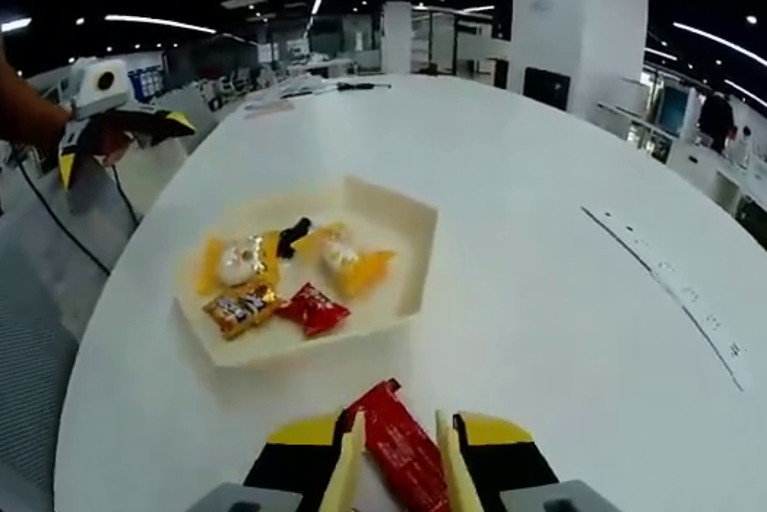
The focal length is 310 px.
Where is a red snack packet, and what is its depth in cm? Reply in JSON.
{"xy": [310, 309], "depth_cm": 19.2}
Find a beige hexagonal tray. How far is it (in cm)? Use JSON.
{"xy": [384, 218], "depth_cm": 27.6}
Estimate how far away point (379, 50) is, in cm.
493.7
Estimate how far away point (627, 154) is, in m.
0.599
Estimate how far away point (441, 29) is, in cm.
461.5
